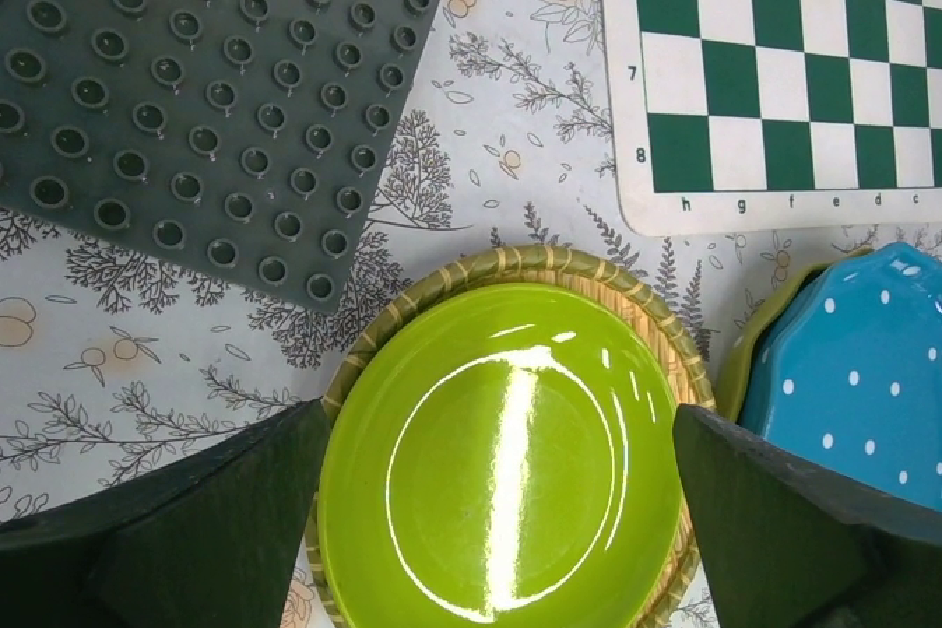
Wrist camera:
Question: For alignment with the grey studded baseplate, what lateral step should the arm take? Say it as you would aloud.
Answer: Left: ten centimetres.

Question: Quick sanity check: is the green plate located at (502, 486) closer than 14 centimetres to the end effector tips? Write 1 for yes and 0 for no.
Answer: 1

Question: what's the forward distance to the grey studded baseplate from the fingertips along the approach axis
Say it as you would aloud.
Answer: Nine centimetres.

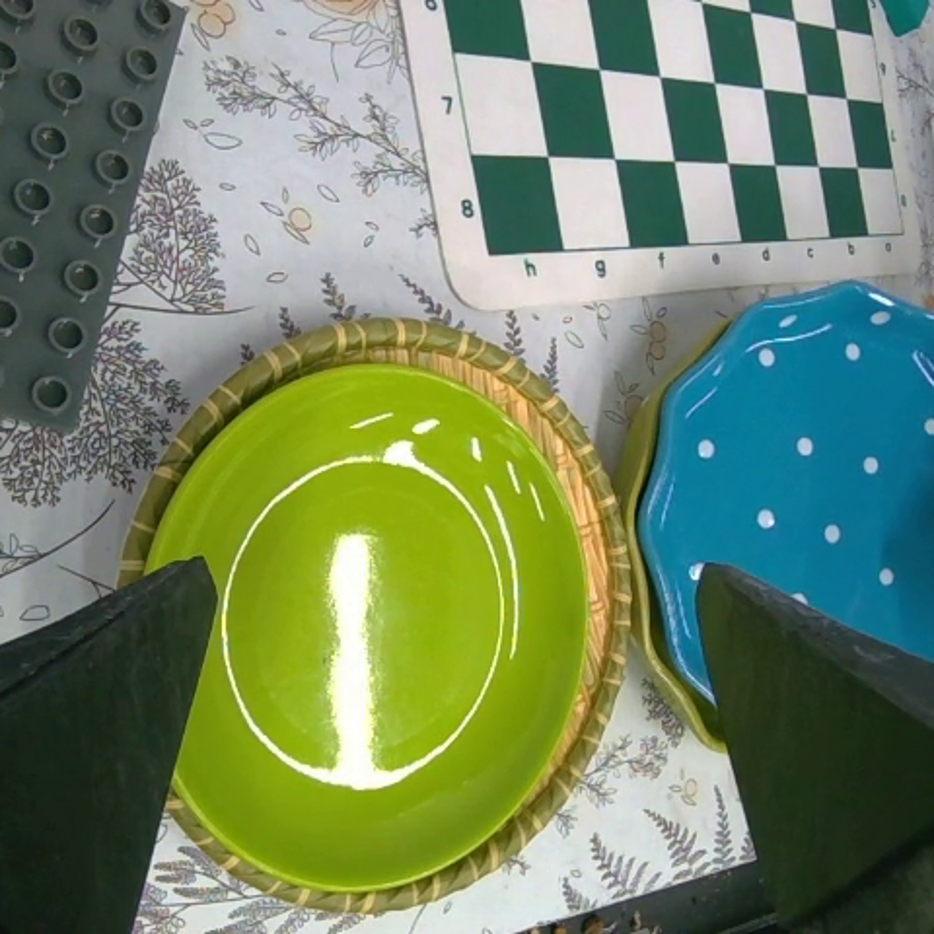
Question: Quick sanity check: is the green plate located at (372, 514) closer than 20 centimetres to the end effector tips? Write 1 for yes and 0 for no.
Answer: 1

